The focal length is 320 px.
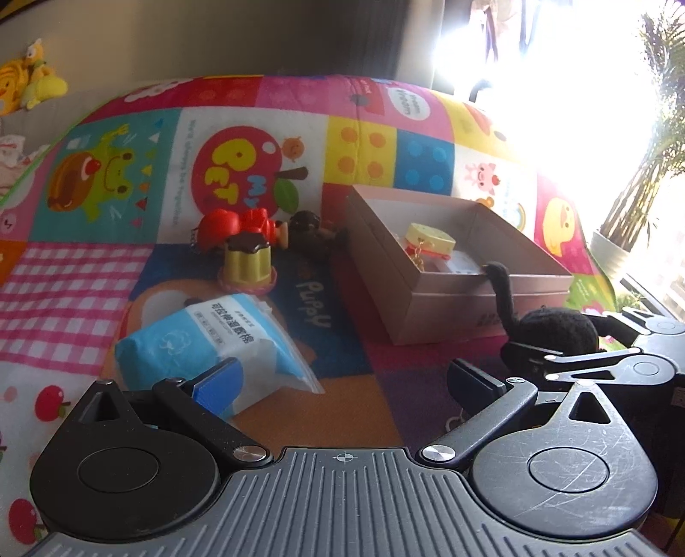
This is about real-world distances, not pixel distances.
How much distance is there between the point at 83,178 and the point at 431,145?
0.492m

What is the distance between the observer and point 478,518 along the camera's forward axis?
40mm

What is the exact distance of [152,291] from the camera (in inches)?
9.99

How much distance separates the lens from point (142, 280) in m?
0.263

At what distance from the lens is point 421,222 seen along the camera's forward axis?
40.8 centimetres

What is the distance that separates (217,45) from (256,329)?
118.6 cm

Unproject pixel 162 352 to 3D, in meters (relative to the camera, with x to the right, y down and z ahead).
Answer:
(-0.095, 0.037, 0.149)

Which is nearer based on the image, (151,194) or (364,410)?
(364,410)

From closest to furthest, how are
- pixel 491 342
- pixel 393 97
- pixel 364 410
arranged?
pixel 364 410 < pixel 491 342 < pixel 393 97

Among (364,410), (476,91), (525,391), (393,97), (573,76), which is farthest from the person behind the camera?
(476,91)

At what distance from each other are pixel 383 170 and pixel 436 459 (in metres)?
0.408

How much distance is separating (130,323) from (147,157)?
0.761 ft

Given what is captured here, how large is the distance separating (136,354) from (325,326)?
0.488 feet

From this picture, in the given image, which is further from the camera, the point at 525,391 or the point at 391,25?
the point at 391,25

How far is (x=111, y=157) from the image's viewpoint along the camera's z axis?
0.311 meters

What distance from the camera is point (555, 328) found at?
18.8cm

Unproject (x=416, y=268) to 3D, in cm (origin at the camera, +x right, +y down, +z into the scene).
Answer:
(5.2, -1.0, 21.9)

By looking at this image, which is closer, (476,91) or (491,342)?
(491,342)

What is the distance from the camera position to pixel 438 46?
571 mm

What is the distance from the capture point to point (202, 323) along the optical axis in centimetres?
17.3

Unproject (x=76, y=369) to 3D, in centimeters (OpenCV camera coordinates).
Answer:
(-19.1, 6.3, 16.5)

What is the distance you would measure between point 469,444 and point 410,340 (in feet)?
0.617

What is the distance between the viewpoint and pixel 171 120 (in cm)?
33.6
